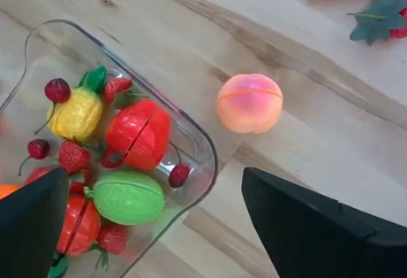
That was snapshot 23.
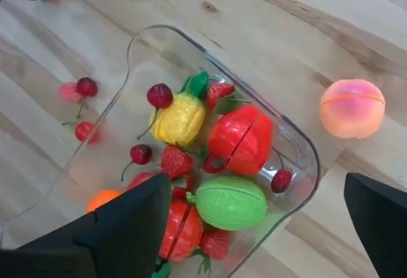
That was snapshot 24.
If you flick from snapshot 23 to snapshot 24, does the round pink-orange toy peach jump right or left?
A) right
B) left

A) right

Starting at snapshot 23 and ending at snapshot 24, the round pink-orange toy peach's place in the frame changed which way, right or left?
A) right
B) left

A) right

